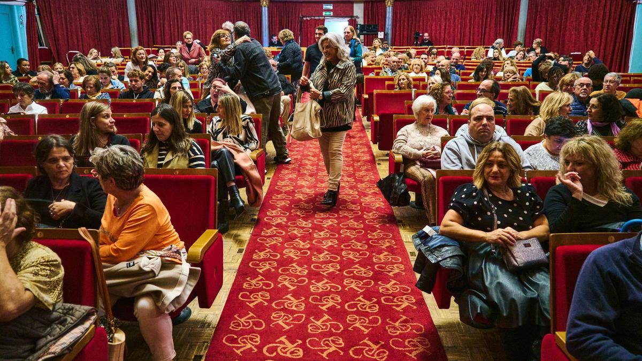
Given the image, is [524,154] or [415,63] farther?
[415,63]

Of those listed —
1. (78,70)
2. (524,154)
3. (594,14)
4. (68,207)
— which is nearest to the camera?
(68,207)

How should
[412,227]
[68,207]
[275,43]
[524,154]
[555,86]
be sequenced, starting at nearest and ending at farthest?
[68,207]
[524,154]
[412,227]
[555,86]
[275,43]

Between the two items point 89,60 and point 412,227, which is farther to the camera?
point 89,60

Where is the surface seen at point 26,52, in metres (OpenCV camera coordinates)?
(-7.81, -3.39, 13.75)

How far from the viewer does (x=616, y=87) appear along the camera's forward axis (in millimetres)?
6262

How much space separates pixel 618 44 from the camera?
13.3 meters

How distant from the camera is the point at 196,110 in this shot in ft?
17.1

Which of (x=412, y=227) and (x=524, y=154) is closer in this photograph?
(x=524, y=154)

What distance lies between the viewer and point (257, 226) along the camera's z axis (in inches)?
171

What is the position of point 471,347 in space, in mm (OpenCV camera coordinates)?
(748, 835, 2584)

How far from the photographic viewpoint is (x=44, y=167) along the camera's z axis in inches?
100

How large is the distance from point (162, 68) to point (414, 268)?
6.48 meters

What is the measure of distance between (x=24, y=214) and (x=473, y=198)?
1.84m

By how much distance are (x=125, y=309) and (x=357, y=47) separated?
8.29 meters

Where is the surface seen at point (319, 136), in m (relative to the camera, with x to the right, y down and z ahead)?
(-0.02, -0.39, 4.54)

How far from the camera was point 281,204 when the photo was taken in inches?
193

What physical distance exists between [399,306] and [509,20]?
58.2 ft

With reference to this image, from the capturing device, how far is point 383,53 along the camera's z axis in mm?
11867

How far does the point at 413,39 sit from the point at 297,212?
18.5 meters

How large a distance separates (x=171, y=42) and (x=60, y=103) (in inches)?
585

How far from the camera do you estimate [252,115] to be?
496cm

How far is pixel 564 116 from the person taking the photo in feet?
12.4
